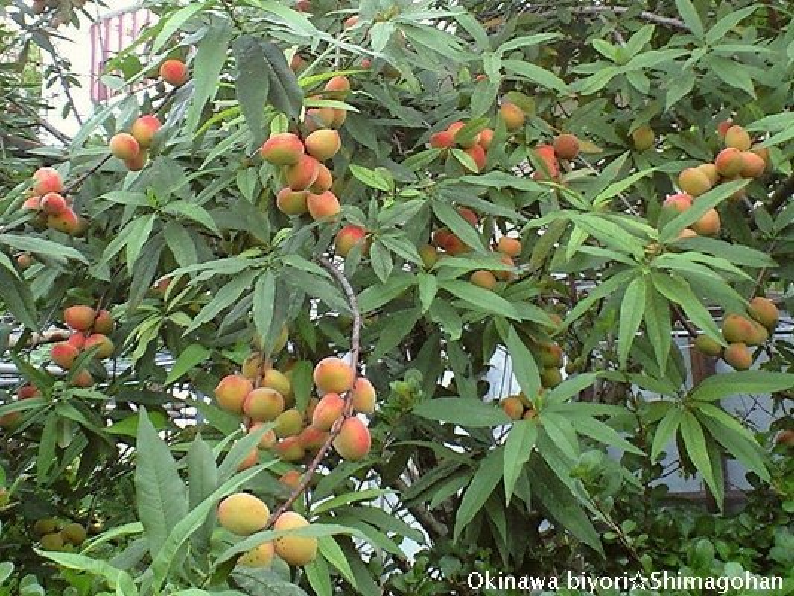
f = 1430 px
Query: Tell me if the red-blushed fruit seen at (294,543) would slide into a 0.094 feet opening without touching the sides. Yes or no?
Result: no
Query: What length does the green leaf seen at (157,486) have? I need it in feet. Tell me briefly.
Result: About 0.4 feet.
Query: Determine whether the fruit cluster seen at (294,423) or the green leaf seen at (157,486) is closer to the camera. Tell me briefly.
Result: The green leaf is the nearer one.
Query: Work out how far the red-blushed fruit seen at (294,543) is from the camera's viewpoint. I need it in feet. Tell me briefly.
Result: 3.8 feet from the camera.
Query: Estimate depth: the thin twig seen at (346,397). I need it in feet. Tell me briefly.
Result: 4.3 feet, roughly.
